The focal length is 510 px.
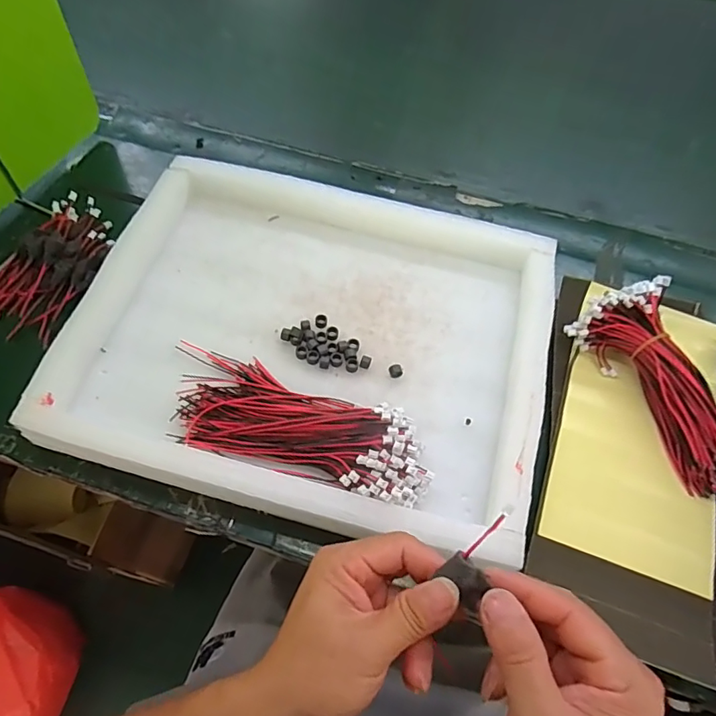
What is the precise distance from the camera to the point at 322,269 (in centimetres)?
46.0

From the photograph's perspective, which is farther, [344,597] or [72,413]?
[72,413]

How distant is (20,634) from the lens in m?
0.795

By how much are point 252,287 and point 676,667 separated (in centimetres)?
40.6

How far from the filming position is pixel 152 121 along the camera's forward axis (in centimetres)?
56.2

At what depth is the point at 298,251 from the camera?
469 mm

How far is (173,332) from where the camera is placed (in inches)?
16.22

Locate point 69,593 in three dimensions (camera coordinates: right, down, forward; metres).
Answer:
(-0.571, 0.465, 0.962)

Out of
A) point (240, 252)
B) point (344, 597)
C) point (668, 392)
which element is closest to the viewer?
point (344, 597)

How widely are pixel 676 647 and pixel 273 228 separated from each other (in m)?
0.442

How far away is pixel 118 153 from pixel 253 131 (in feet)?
0.551

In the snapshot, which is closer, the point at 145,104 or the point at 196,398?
the point at 196,398

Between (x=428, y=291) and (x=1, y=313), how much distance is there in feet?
1.192

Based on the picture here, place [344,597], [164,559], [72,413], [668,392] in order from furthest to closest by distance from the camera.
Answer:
[164,559] > [668,392] > [72,413] > [344,597]

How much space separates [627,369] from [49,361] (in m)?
0.451

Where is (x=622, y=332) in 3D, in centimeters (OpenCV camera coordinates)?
(21.0, -2.0, 42.2)

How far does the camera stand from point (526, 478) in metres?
0.346

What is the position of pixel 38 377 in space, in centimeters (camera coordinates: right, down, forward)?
(-22.8, 1.4, 35.7)

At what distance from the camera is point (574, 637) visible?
0.222 meters

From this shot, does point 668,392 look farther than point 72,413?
Yes

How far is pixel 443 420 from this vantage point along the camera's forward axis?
0.389 metres

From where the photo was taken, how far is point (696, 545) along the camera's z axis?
36.7 cm

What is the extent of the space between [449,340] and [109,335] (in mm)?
273
